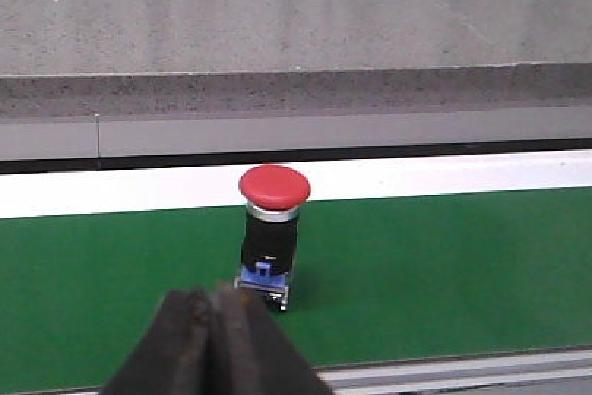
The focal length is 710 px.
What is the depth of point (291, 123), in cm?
65.8
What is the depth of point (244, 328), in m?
0.10
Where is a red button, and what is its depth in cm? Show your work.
Position in the image: (269, 186)
Edges: (240, 187), (310, 187)
Apparent size = 310 - 240 = 70 px
Physical size ≈ 3.6 cm
Depth = focal length * physical size / apparent size = 710 * 3.6 / 70 = 36.5 cm
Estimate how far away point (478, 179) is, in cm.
66.2
